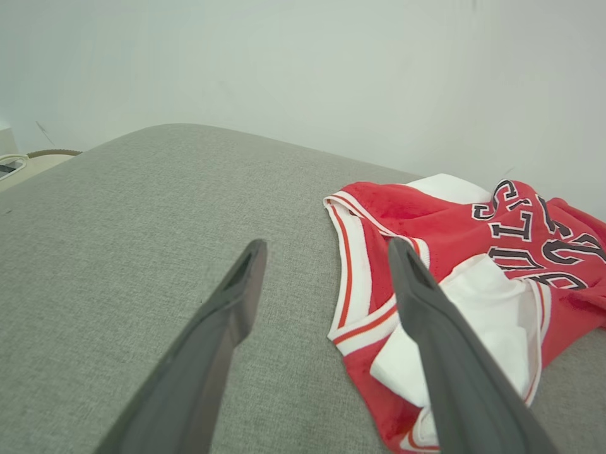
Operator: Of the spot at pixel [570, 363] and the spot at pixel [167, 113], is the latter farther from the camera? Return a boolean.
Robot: True
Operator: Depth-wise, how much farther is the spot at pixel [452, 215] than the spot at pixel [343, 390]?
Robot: Approx. 4.3 in.
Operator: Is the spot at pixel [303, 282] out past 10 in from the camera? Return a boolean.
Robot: False
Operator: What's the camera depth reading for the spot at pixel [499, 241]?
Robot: Approx. 8.9 in.
